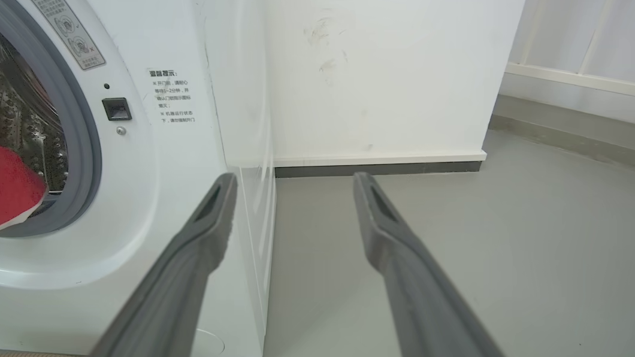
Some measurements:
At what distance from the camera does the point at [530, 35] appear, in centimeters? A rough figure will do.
about 127 centimeters
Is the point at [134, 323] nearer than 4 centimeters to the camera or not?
nope
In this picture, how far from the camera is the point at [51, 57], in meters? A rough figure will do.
about 0.23 meters
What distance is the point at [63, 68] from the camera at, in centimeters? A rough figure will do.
about 24 centimeters
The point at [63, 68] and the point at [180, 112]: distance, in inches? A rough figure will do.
about 5 inches
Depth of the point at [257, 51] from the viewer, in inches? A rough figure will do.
about 22 inches
